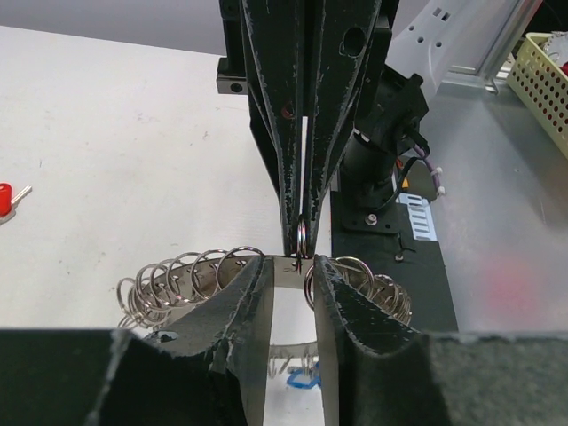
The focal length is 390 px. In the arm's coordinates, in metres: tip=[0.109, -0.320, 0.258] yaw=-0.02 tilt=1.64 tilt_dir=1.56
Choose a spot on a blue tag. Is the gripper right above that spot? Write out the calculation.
Blue tag: at (303, 377)
Spot straight below the gripper: below the picture
Gap right in the picture: about 0.036 m
Gap up in the picture: about 0.041 m
Picture right, in the arm's axes = (cos(yaw), sin(yaw)) = (cos(-0.02), sin(-0.02)) = (1.000, -0.020)
Picture up, in the arm's axes = (-sin(yaw), cos(yaw)) = (0.020, 1.000)
Move = gap right * picture right + gap up * picture up = 0.036 * (1.000, -0.020) + 0.041 * (0.020, 1.000) = (0.037, 0.040) m
Goal = tip + move = (0.109, -0.320) + (0.037, 0.040) = (0.146, -0.280) m
Distance to move = sqrt(0.037^2 + 0.040^2) = 0.054 m
Lined up (within 0.02 m)? 0.054 >= 0.02, so no
